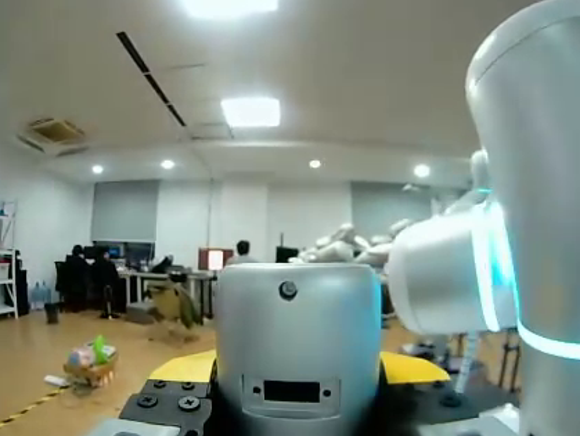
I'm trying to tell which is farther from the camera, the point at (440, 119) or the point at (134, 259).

the point at (134, 259)

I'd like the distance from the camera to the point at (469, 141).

11.1ft

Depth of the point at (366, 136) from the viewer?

11.6ft

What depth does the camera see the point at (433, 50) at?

6.0ft

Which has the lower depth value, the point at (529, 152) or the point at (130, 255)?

the point at (529, 152)

